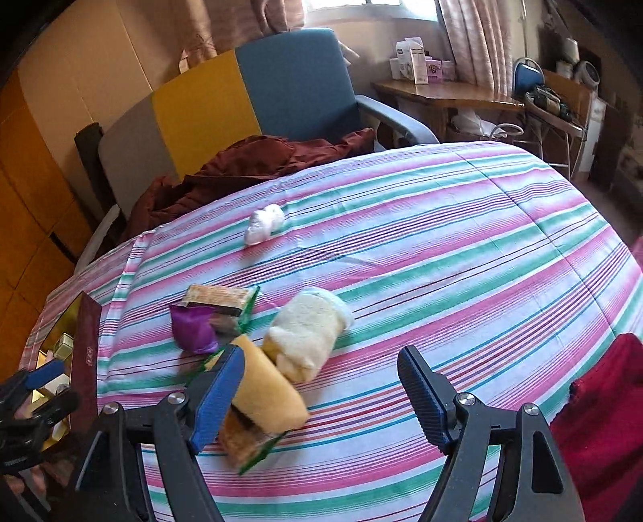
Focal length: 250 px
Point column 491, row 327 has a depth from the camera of 0.184 meters.
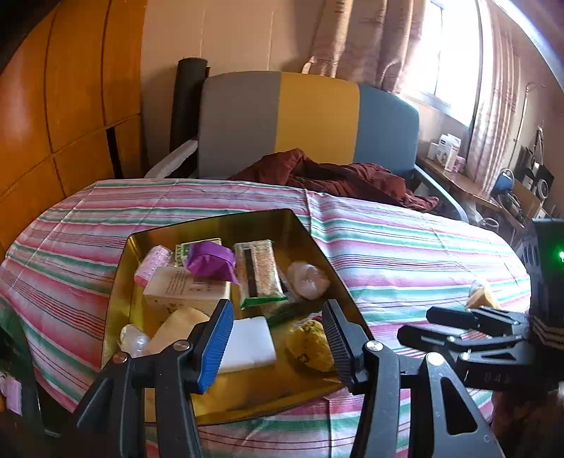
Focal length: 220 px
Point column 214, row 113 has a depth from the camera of 0.860 meters.
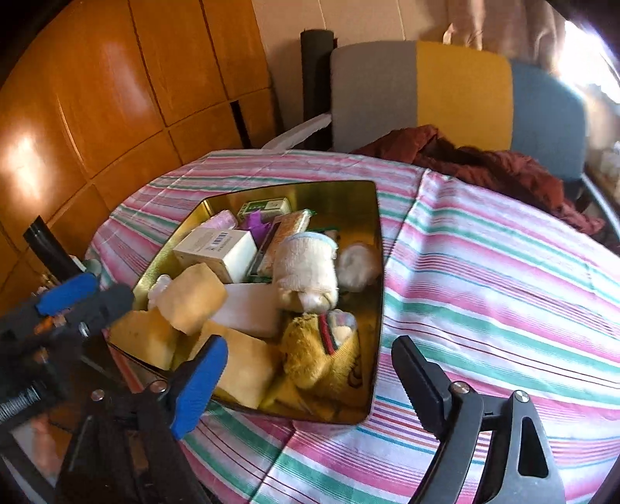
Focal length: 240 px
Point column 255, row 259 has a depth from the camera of 0.268 meters.
